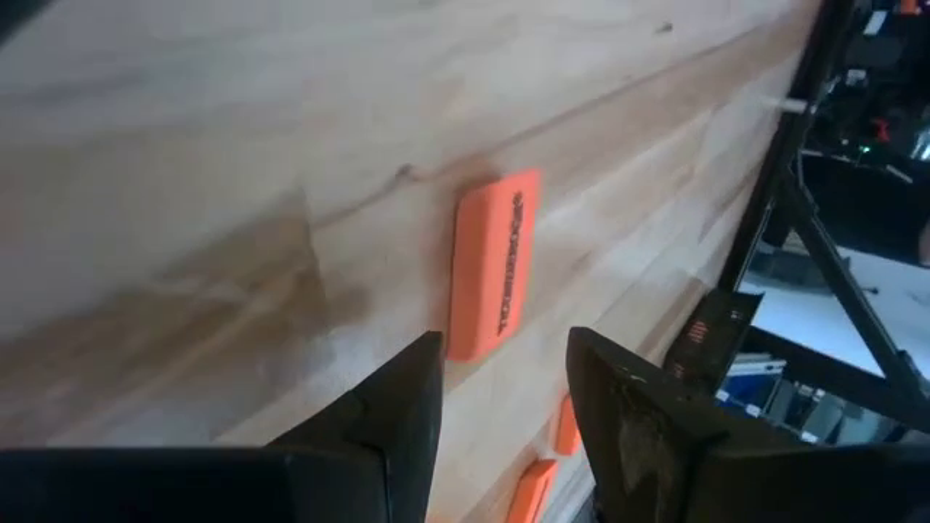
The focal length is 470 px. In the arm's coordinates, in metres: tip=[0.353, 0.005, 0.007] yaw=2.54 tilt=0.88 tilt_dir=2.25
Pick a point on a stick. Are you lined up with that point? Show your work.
Stick: pixel (494, 265)
Where the gripper would land if lowered straight down: (461, 320)
Gap right in the image ≈ 0.010 m
Gap up in the image ≈ 0.013 m
Image right, in the arm's axes = (cos(yaw), sin(yaw)) = (cos(2.54), sin(2.54)) = (-0.824, 0.566)
Image up, in the arm's axes = (-sin(yaw), cos(yaw)) = (-0.566, -0.824)
Move = gap right × image right + gap up × image up = 0.010 × (-0.824, 0.566) + 0.013 × (-0.566, -0.824) = (-0.016, -0.005) m
Goal = tip + move = (0.353, 0.005) + (-0.016, -0.005) = (0.337, 0.000) m
Distance to move = √((-0.016)² + (-0.005)²) = 0.017 m
Lined up (within 0.02 m)? 0.017 < 0.02, so yes
